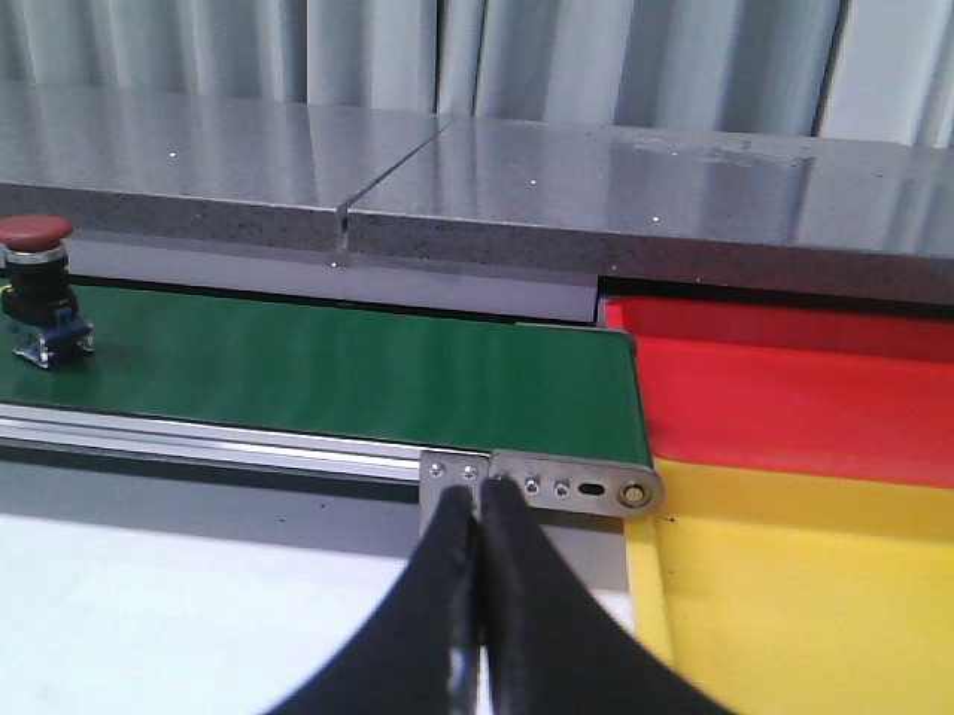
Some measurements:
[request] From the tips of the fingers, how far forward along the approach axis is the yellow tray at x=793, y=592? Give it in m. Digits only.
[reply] 0.198
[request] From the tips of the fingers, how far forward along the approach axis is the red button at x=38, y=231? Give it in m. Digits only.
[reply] 0.281
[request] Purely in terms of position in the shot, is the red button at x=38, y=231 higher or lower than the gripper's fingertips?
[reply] higher
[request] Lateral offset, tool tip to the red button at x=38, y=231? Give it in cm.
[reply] left by 23.1
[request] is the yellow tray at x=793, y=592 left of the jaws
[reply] no
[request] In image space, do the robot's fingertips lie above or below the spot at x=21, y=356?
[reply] below
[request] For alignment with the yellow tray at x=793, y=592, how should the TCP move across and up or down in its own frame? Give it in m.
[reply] right by 0.152 and down by 0.170
